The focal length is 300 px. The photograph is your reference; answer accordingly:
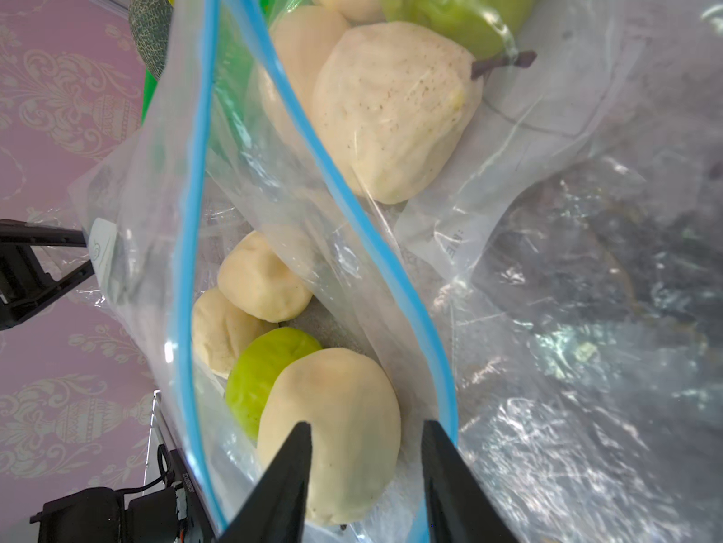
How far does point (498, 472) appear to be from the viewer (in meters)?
0.135

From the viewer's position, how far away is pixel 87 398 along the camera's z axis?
1.991 ft

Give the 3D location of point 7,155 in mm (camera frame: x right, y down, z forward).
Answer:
(-592, -180, 510)

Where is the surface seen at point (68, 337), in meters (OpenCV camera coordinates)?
(-0.553, 0.115, 0.581)

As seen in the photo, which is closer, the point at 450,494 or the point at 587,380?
the point at 450,494

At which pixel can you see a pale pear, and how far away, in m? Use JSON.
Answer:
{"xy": [334, 422], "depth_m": 0.135}

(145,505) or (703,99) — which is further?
(145,505)

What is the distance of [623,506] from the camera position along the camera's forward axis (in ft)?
0.342

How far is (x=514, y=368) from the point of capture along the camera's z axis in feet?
0.436

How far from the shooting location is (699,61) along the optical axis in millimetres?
97

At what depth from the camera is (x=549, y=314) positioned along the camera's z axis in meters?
0.124

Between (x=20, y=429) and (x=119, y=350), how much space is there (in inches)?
6.84

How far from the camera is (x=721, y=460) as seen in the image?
0.292 feet

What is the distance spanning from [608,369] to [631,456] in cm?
2.7

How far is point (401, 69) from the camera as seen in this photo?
0.115 metres

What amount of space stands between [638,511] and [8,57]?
0.884 m

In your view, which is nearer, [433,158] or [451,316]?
[433,158]

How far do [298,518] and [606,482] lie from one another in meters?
0.107
